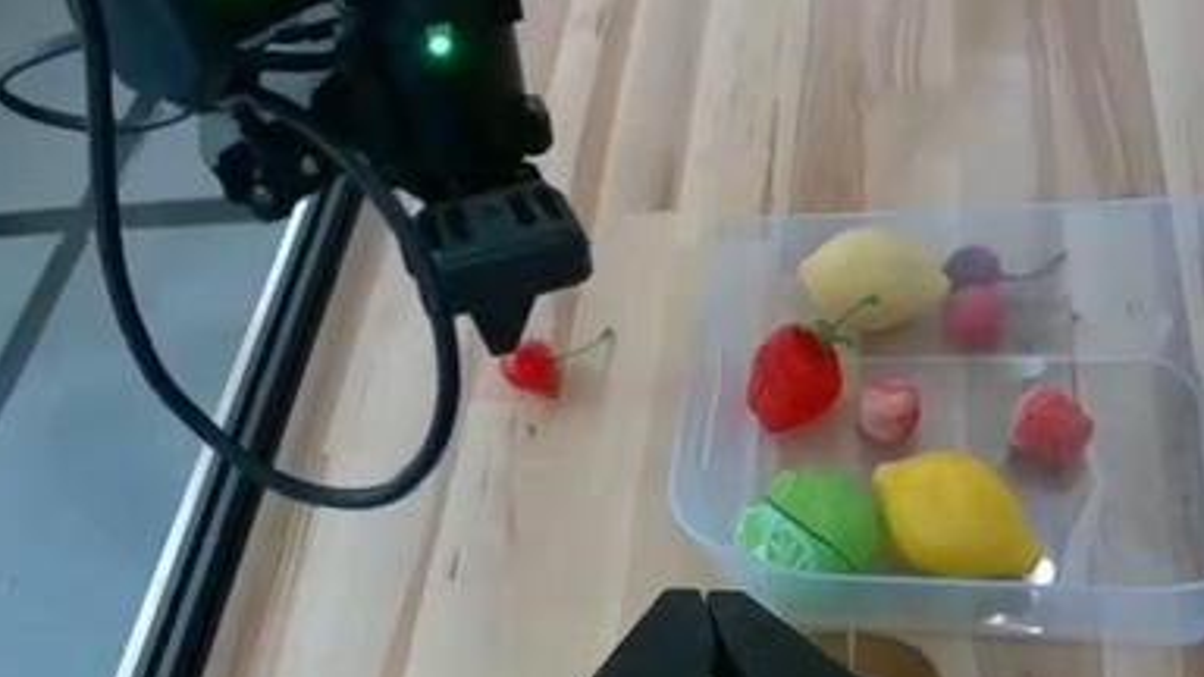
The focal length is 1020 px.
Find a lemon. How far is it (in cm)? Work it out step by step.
Position in the image: (957, 509)
Edges: (885, 514), (1023, 514)
Apparent size = 1023 − 885 = 138 px
True size ≈ 4.8 cm
Depth = focal length × true size / apparent size = 1020 × 4.8 / 138 = 35.5 cm
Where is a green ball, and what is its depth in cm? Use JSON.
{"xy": [810, 524], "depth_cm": 36.8}
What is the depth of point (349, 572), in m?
0.441
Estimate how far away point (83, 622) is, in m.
1.504
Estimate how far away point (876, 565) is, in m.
0.380
